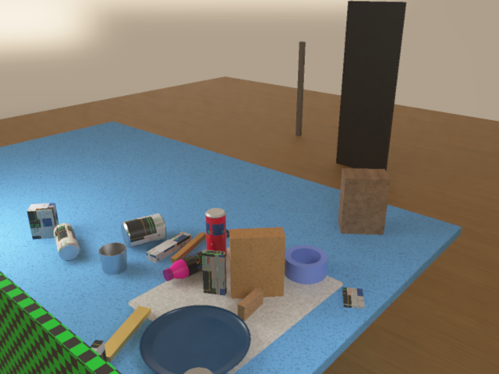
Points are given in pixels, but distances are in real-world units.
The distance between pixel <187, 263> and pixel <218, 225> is 12.6 cm.
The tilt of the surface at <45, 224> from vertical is 0°.
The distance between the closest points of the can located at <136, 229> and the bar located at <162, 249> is 2.2 cm.
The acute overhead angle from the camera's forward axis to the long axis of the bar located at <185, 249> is 25°.
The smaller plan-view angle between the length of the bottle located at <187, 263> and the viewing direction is 50°.
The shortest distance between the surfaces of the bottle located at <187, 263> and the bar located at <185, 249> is 4.0 cm.
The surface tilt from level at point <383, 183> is 88°.
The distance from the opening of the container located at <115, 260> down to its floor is 4.9 cm.
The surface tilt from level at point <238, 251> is 90°.
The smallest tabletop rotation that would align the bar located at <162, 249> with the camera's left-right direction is 55°.
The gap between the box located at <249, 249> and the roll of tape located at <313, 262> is 3.3 cm.
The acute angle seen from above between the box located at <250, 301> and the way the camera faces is 34°.
